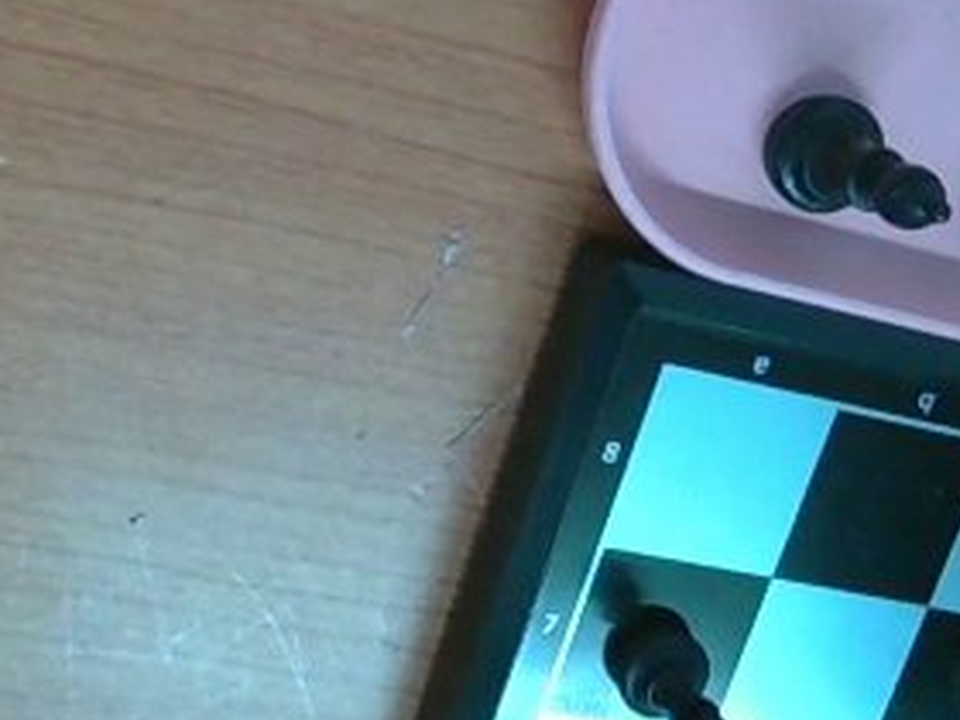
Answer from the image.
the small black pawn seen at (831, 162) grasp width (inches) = 0.6
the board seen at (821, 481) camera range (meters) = 0.224
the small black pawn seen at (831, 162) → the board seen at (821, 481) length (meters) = 0.054
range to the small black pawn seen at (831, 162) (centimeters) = 21.5
